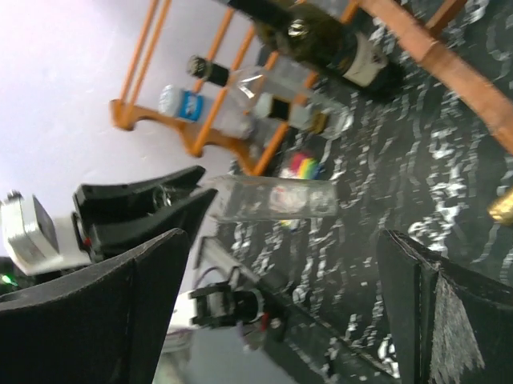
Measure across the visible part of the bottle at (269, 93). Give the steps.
Real size ≈ 6.6 cm
Edges: (259, 117), (277, 76)
Size in the image = √((277 − 259)² + (117 − 76)²) = 45 px
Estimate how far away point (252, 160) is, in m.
0.82
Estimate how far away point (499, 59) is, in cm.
43.4
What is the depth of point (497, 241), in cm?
40.6
